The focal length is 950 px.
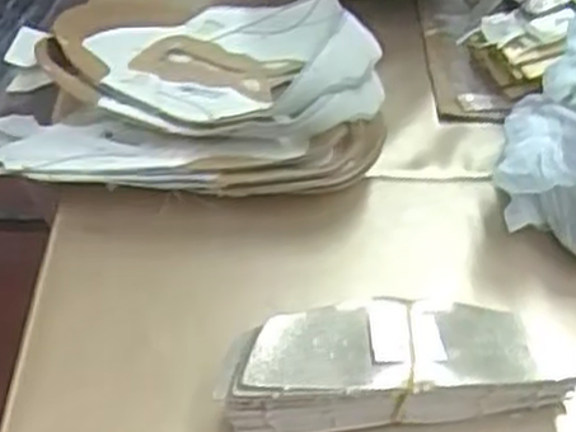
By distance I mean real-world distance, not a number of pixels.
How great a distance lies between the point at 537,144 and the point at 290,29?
24.4 centimetres

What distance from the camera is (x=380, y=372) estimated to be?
0.461 metres

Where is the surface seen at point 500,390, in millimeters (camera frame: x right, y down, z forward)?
(100, 83, 468)

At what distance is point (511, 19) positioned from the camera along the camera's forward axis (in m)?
0.731

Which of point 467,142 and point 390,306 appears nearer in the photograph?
point 390,306

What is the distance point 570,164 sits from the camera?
0.563m

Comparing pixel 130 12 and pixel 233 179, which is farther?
pixel 130 12

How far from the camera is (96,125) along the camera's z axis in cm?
63.2

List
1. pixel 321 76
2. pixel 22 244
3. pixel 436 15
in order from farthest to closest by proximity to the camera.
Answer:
1. pixel 22 244
2. pixel 436 15
3. pixel 321 76

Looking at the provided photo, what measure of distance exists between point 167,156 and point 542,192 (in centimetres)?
22.4

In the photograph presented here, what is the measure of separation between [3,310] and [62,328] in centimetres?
101.4

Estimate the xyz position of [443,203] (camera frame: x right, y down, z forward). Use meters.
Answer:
(0.098, -0.008, 0.619)

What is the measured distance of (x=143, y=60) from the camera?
0.684 m

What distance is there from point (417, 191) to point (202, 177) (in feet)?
0.475

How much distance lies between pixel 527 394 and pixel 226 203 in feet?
0.689

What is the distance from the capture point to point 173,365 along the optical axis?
1.633ft

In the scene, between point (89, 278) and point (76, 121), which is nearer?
point (89, 278)

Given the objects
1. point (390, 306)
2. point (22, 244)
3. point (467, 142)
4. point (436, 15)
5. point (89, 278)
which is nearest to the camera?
point (390, 306)

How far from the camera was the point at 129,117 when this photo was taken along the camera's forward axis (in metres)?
0.608

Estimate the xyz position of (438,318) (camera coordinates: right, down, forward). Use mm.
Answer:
(75, 51, 489)

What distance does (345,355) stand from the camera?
18.14 inches

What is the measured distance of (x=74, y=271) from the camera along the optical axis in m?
0.540

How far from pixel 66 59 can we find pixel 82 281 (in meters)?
0.213
